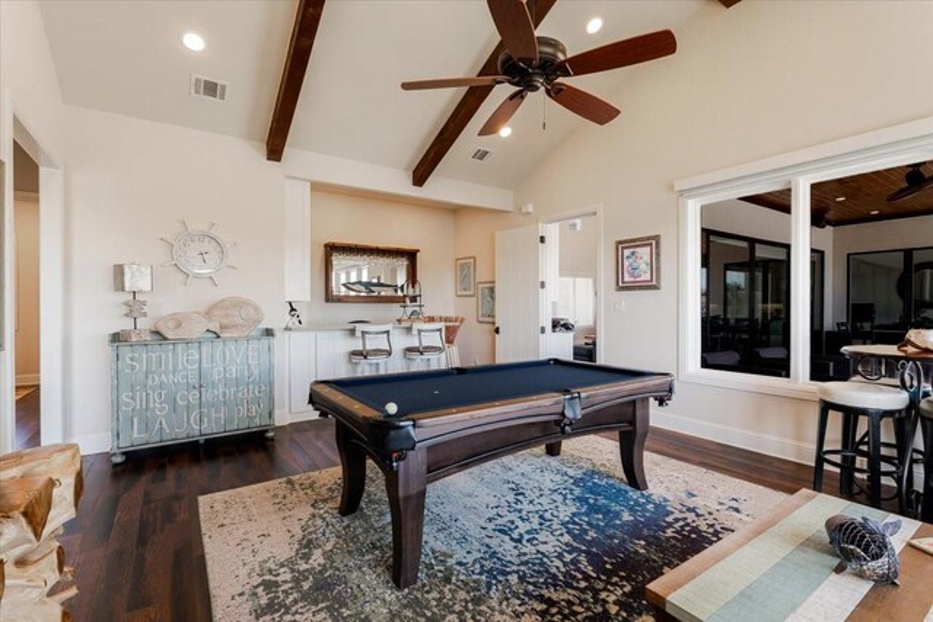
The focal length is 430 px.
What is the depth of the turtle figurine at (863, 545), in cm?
137.0
